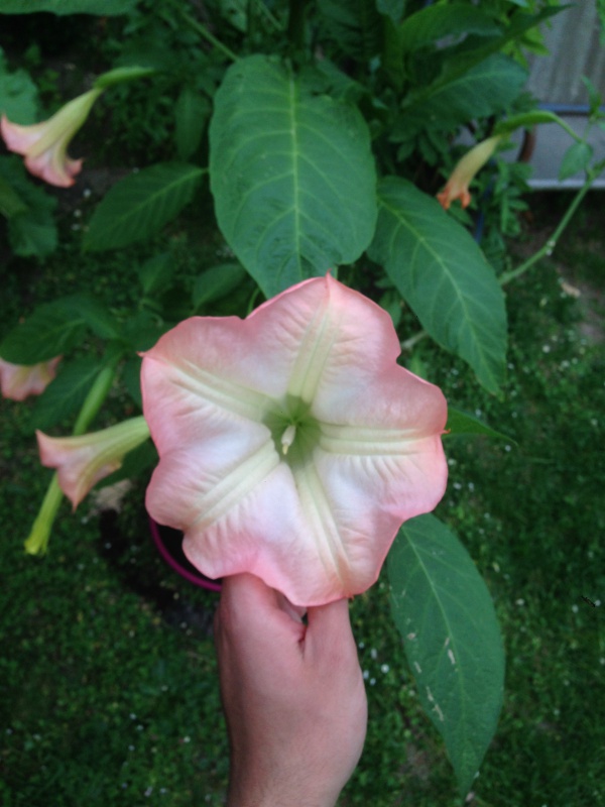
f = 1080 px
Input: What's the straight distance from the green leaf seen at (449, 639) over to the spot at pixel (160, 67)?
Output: Around 446 mm.
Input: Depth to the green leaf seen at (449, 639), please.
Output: Around 625 mm.
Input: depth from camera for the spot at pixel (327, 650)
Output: Around 586 mm.
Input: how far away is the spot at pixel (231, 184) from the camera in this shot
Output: Around 615 mm.
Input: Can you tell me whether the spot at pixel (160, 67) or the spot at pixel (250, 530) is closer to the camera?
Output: The spot at pixel (250, 530).
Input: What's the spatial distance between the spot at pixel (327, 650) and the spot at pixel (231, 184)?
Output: Around 265 mm.
